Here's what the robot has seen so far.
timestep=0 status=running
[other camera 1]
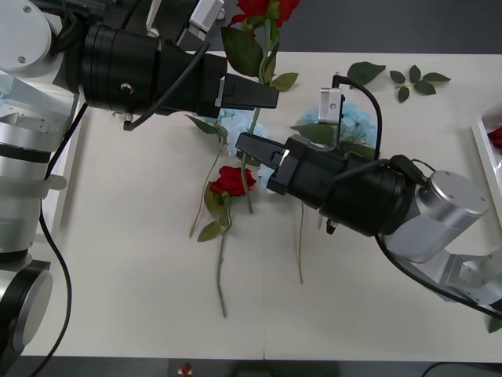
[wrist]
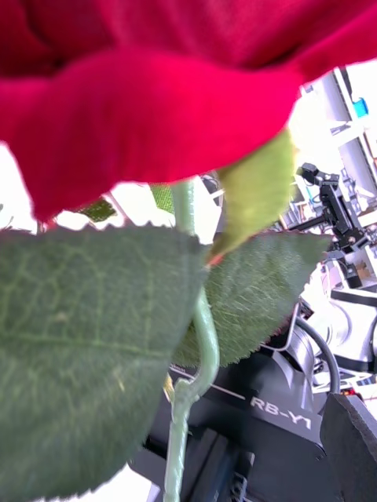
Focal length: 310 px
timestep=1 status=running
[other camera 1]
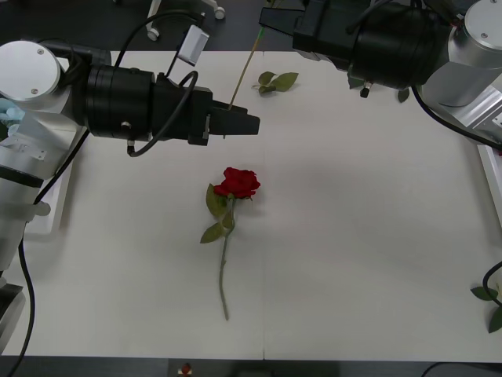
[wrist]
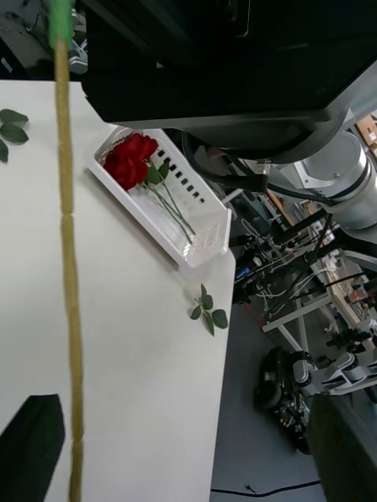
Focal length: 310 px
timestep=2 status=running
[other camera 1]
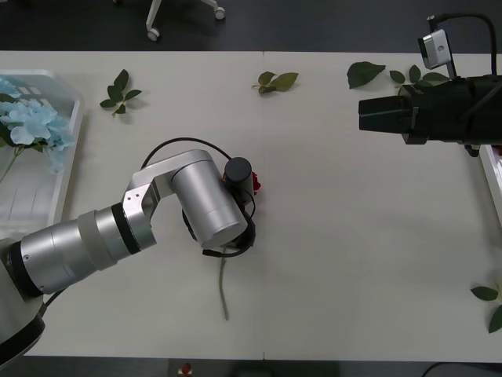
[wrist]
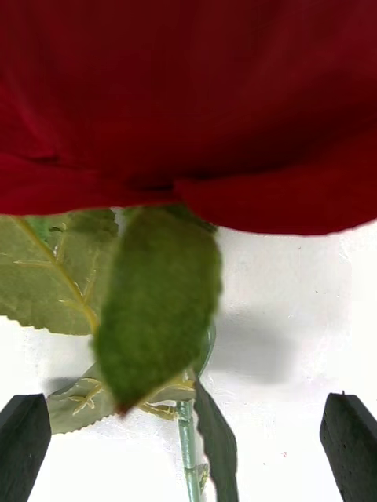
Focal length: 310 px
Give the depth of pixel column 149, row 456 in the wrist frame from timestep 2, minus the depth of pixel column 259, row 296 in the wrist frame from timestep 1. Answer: -306 centimetres.
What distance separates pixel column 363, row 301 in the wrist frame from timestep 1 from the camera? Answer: ~278 centimetres.
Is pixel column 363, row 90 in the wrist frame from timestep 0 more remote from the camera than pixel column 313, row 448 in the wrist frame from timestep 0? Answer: Yep.
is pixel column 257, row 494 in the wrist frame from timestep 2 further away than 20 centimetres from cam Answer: Nope.
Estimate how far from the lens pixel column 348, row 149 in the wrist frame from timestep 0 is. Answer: ~426 centimetres.
